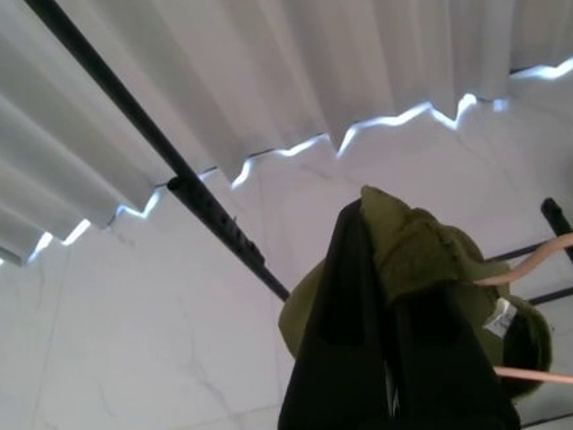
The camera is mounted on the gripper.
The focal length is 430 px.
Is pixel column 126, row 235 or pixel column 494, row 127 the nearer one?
Pixel column 494, row 127
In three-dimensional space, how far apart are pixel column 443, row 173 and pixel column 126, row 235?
119 centimetres
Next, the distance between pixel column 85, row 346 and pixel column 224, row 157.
79 centimetres
